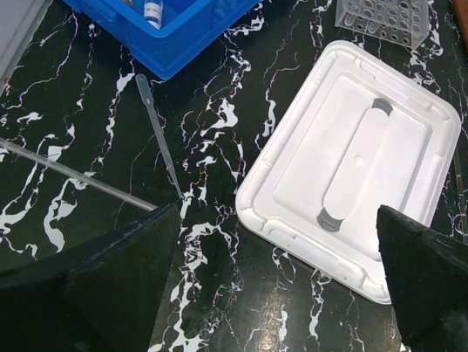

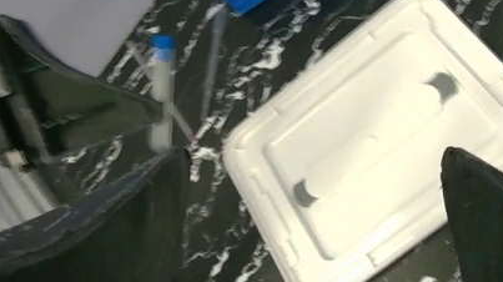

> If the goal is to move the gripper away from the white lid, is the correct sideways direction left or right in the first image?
left
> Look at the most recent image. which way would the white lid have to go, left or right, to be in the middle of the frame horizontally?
left
